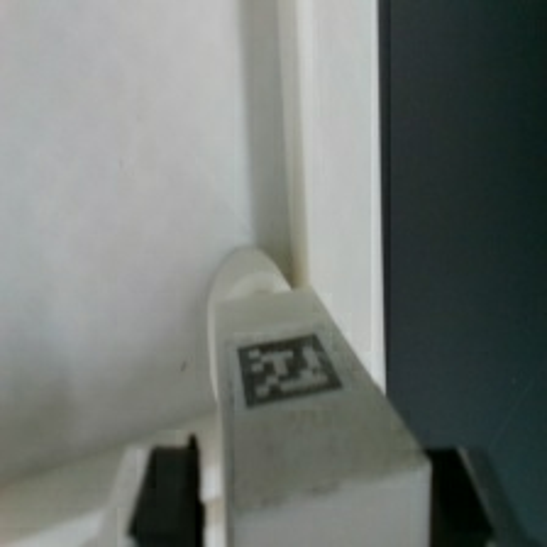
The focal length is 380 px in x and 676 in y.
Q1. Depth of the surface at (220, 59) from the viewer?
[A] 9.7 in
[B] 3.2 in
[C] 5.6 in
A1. [C] 5.6 in

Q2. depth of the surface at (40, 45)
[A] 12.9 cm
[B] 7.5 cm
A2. [A] 12.9 cm

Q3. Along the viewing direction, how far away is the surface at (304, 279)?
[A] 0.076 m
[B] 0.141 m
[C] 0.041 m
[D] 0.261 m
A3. [B] 0.141 m

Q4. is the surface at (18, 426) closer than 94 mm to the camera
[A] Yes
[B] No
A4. [B] No

